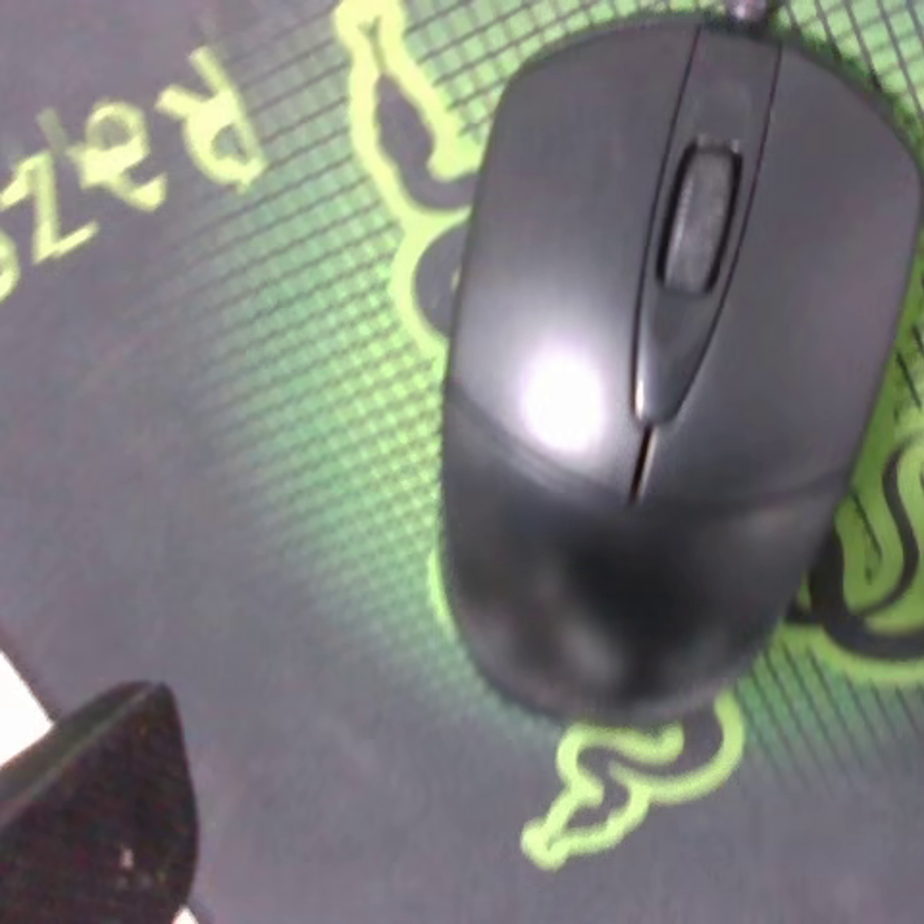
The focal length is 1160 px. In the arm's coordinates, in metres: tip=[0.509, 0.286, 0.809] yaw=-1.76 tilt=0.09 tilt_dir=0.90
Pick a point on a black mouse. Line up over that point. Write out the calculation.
Black mouse: pixel (665, 347)
Going straight down, the gripper lands at: (670, 599)
Gap right in the image: about -0.001 m
Gap up in the image: about 0.035 m
Image right, in the arm's axes = (cos(yaw), sin(yaw)) = (cos(-1.76), sin(-1.76)) = (-0.188, -0.982)
Image up, in the arm's axes = (-sin(yaw), cos(yaw)) = (0.982, -0.188)
Move = gap right * image right + gap up * image up = -0.001 * (-0.188, -0.982) + 0.035 * (0.982, -0.188) = (0.035, -0.006) m
Target = tip + move = (0.509, 0.286) + (0.035, -0.006) = (0.544, 0.280) m
Length of the move = sqrt(0.035^2 + (-0.006)^2) = 0.036 m
Lined up before the move (within 0.02 m)? 0.036 >= 0.02, so no
